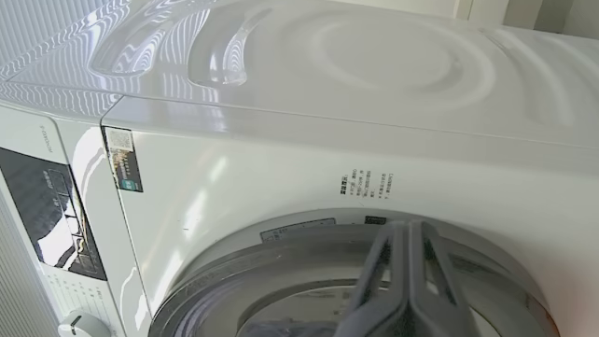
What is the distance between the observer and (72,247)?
1.873 ft

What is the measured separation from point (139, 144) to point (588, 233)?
0.465 metres

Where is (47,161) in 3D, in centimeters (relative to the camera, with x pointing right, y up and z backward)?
(-24.8, 0.5, -51.2)

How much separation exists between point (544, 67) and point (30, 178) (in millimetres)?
664

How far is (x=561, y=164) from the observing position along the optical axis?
416 mm

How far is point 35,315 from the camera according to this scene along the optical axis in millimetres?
2378

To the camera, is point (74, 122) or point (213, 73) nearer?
point (74, 122)

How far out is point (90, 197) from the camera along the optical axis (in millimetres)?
516

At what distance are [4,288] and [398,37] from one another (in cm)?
229.4

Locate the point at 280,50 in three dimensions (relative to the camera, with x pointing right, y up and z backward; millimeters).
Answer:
(-23, 155, -632)

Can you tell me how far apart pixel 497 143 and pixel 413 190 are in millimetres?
102

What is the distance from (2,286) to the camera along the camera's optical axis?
2.294m

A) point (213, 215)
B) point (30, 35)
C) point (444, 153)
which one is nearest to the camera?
point (444, 153)

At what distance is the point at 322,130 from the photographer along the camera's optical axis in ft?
1.530

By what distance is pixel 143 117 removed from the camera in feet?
1.545

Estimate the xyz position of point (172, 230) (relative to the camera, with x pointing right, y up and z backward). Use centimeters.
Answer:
(-13.4, -6.6, -52.2)

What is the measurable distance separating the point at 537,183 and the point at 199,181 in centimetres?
33.7

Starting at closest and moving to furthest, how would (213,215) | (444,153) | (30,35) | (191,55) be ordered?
(444,153) → (213,215) → (191,55) → (30,35)

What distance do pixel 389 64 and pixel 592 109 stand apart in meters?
0.267

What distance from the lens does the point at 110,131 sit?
1.535ft

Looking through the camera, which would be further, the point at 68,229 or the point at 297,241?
the point at 68,229

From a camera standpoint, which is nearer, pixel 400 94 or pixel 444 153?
pixel 444 153

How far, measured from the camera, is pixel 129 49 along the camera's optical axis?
600mm
